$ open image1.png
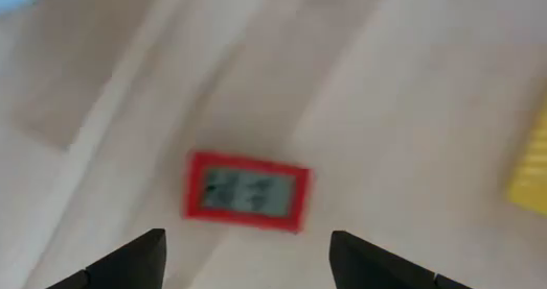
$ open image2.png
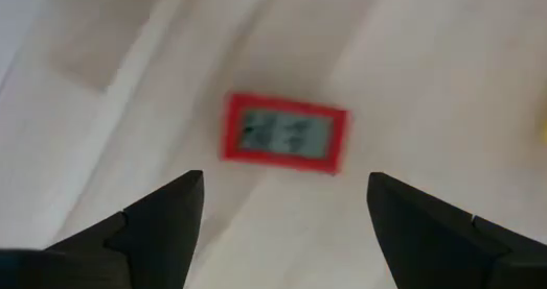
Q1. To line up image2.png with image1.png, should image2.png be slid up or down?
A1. Down

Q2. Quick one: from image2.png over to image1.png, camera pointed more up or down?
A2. Up

